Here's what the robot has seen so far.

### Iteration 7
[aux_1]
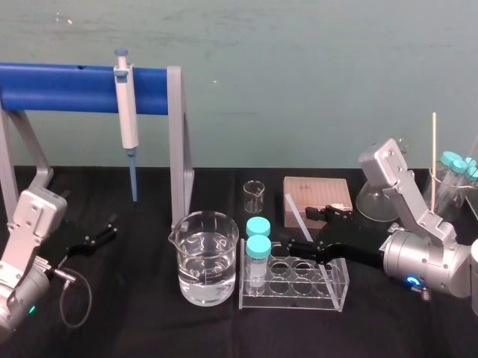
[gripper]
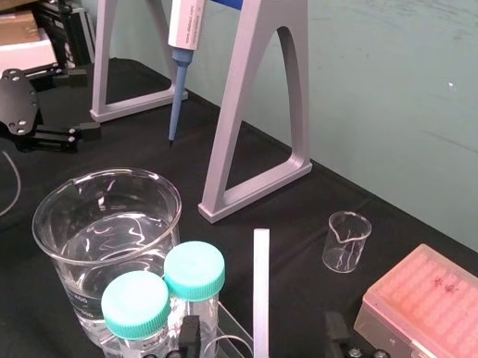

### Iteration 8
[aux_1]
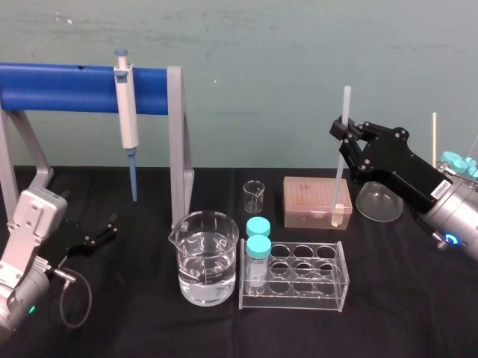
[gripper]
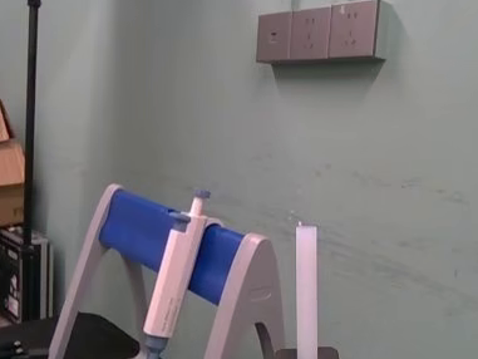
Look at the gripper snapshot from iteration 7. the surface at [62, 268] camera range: 21.7 cm
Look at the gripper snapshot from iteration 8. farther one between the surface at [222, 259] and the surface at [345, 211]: The surface at [345, 211]
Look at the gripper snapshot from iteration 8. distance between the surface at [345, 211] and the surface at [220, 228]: 38.4 cm
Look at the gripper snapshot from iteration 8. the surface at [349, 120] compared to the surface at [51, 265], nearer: The surface at [349, 120]
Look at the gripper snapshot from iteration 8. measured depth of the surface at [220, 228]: 49.4 cm
